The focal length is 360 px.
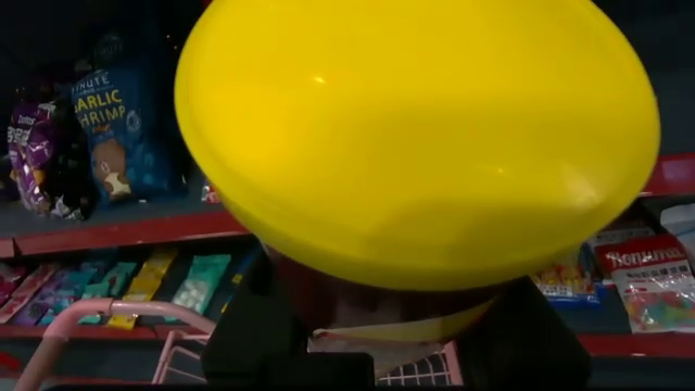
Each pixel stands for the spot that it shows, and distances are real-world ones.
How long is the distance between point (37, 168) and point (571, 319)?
3.227 feet

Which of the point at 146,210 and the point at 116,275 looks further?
the point at 116,275

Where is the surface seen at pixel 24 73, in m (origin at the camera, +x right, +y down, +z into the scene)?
(-0.720, -0.284, 0.770)

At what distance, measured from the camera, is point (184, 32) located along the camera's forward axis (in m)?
0.621

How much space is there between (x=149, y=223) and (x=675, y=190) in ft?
2.167

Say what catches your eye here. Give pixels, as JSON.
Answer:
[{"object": "yellow plastic lid", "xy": [418, 141]}]

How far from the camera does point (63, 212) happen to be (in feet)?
2.064

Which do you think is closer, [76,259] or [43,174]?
[43,174]

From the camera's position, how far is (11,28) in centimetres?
68.8

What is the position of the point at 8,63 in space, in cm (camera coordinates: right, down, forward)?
(-73.9, -29.9, 75.4)

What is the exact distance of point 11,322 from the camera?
109.1 centimetres

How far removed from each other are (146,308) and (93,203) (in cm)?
27.4

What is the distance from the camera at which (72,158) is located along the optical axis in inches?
25.20

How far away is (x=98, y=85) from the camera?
57.8cm

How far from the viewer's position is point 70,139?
63.6cm

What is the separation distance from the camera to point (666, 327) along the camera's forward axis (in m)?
0.560

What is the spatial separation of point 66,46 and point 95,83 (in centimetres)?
22.5

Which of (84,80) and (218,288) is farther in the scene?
(218,288)
